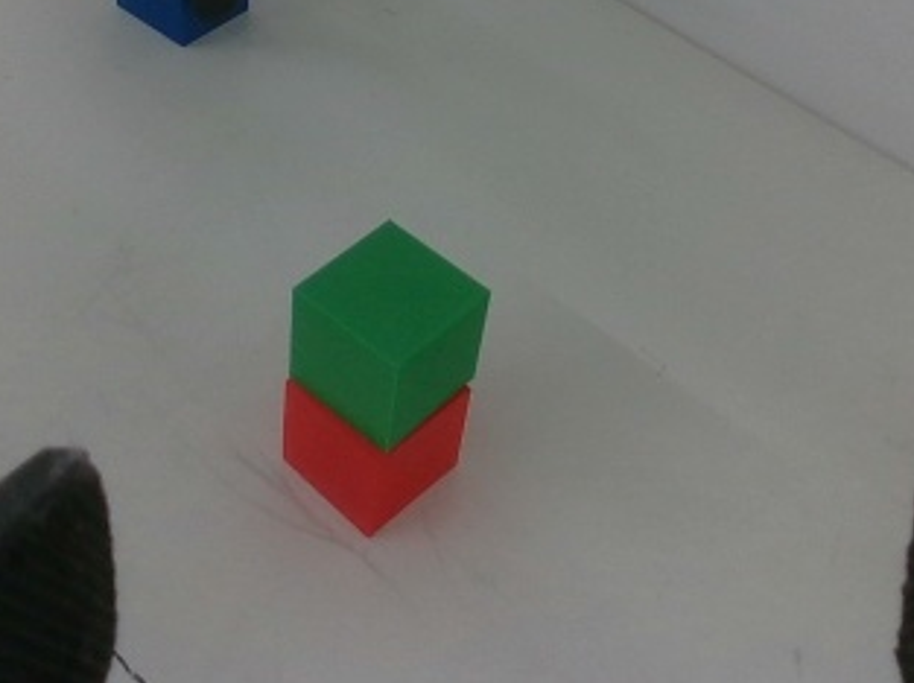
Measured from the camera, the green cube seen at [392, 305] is 0.459 m away.
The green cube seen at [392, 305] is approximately 0.069 m in width.
